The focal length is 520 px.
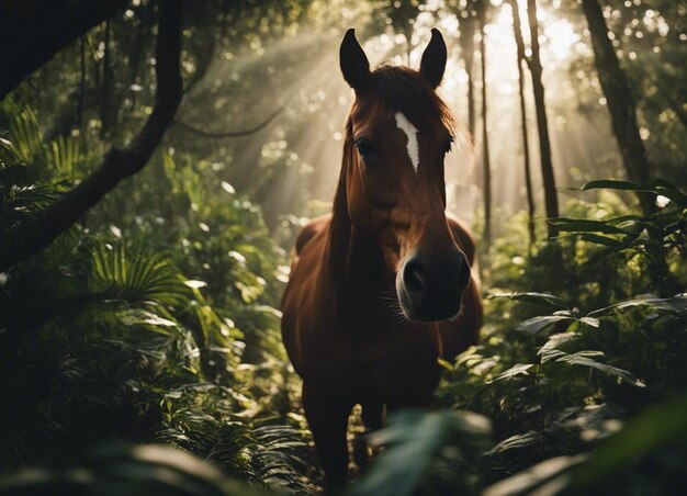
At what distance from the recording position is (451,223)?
4980 mm

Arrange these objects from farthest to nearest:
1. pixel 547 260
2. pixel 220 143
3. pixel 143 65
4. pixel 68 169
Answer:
pixel 220 143 > pixel 143 65 > pixel 547 260 > pixel 68 169

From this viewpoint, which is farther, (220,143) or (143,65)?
(220,143)

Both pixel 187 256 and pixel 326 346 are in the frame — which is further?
pixel 187 256

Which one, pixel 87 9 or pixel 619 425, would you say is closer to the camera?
pixel 619 425

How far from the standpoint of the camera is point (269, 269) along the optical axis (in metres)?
8.28

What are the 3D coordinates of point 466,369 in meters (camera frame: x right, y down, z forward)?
(1.01, 0.99, 4.21)

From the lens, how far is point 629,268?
3.70m

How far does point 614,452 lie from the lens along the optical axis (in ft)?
2.31

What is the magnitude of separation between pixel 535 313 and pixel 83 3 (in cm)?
430

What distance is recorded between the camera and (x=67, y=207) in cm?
221

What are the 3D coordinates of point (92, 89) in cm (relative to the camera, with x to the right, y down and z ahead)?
(-369, -234, 759)

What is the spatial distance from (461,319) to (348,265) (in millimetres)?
2071

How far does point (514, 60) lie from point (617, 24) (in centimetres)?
1227

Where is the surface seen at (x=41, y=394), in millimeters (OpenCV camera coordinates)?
(-1503, 729, 2562)

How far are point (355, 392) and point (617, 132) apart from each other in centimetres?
497

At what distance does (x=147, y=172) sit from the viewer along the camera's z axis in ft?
28.0

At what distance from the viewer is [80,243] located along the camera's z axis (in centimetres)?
357

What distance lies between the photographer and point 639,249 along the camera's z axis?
237 cm

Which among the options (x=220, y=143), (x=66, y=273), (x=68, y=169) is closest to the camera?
(x=66, y=273)

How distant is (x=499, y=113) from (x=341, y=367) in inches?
2176

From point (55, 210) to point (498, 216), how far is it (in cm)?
1886

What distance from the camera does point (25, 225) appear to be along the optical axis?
231cm
